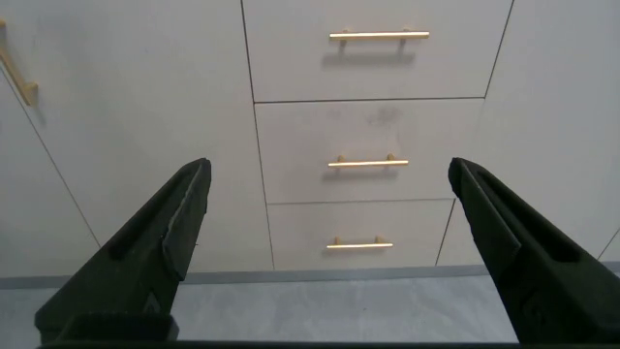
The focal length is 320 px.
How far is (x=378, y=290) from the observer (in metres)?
0.78

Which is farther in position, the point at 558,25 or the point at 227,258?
the point at 227,258

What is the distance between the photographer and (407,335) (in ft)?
2.31

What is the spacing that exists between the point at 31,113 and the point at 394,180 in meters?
0.67

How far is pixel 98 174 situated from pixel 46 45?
24.7 centimetres

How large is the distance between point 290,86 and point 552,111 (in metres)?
0.48

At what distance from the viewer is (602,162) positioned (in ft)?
2.10

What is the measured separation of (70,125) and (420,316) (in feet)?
2.69

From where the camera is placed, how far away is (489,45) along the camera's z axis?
50.0cm

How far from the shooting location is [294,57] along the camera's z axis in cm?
49.7

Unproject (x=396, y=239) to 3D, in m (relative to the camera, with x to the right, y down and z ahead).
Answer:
(0.212, 0.159, 0.758)

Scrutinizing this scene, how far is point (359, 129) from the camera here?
575mm

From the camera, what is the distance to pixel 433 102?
0.55 m

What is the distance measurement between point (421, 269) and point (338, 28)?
63.5cm

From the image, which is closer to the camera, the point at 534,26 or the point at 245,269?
the point at 534,26

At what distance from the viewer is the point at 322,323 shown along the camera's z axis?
721mm

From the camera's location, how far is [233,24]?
0.47 metres

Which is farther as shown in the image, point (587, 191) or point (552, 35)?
point (587, 191)

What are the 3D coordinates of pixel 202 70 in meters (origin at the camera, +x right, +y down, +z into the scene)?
(-0.168, -0.165, 0.506)

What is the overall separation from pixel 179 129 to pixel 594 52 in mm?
709

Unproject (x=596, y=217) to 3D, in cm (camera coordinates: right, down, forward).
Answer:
(67.0, 10.3, 73.0)
